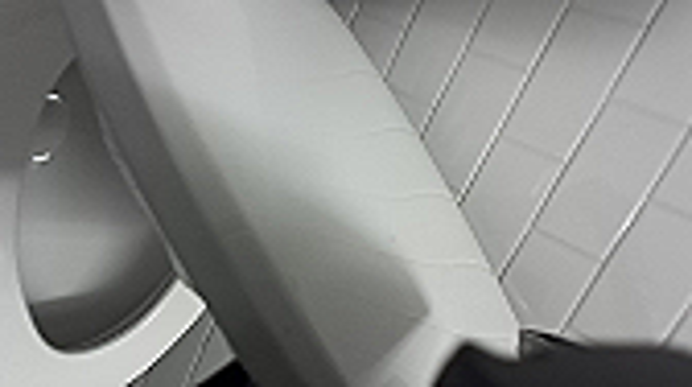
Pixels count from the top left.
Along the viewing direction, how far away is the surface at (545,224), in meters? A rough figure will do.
Estimated at 0.42 m.
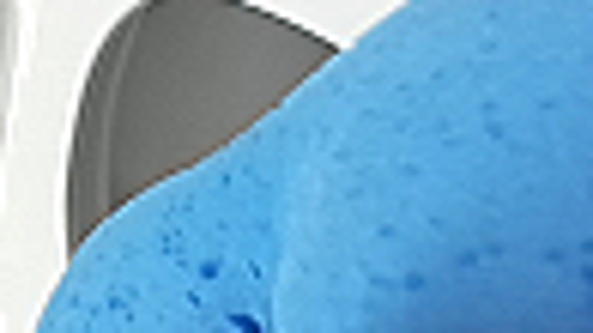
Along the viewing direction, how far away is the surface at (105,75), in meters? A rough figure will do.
Estimated at 0.28 m.
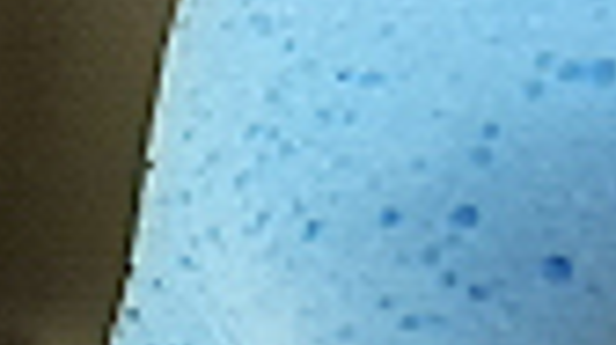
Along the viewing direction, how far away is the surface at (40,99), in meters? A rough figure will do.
Estimated at 0.20 m.
